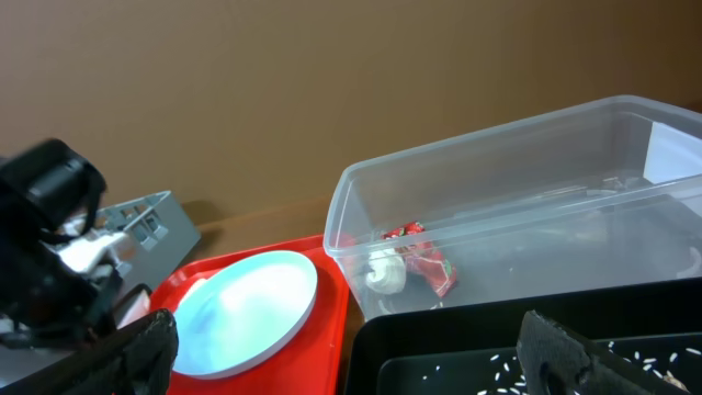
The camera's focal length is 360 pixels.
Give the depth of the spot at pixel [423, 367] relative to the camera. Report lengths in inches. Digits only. 11.0
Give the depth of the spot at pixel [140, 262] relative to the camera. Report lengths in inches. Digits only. 20.5
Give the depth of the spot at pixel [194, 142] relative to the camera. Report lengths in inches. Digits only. 24.8
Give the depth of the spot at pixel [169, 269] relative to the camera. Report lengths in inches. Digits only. 22.3
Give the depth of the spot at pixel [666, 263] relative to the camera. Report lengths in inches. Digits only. 10.0
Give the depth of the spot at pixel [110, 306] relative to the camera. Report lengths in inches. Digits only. 12.1
